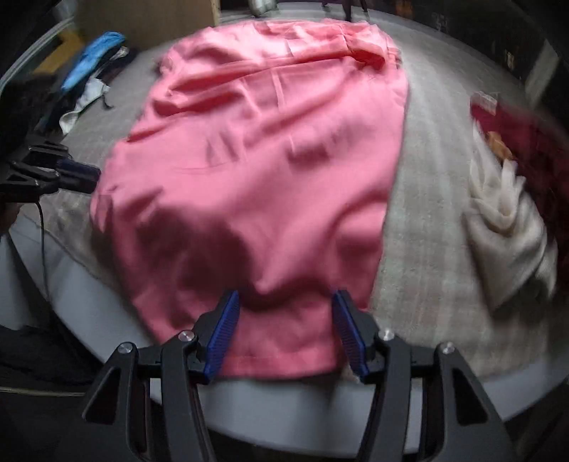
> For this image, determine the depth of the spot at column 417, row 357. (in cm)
Its depth is about 6.2 cm.
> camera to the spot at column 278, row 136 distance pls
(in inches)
It's 6.8 in away.
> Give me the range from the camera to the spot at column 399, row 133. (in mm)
Somewhere near 163 mm.
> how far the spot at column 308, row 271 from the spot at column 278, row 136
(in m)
Straight line: 0.116 m.
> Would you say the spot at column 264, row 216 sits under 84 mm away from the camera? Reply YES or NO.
NO
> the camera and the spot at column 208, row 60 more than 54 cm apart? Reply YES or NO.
NO
